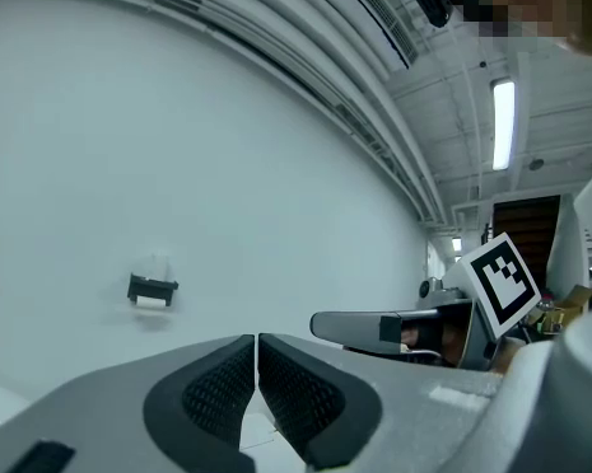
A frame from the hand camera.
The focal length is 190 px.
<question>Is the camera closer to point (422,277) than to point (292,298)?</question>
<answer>No.</answer>
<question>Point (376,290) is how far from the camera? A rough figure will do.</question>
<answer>Around 201 centimeters.</answer>
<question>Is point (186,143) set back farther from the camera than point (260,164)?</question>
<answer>No.</answer>
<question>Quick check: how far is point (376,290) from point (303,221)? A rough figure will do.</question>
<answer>Around 129 centimeters.</answer>
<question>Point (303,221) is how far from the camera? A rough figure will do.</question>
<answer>Around 127 centimeters.</answer>
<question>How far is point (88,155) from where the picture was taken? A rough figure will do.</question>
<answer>Around 45 centimeters.</answer>
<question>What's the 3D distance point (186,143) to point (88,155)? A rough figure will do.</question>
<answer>Around 44 centimeters.</answer>
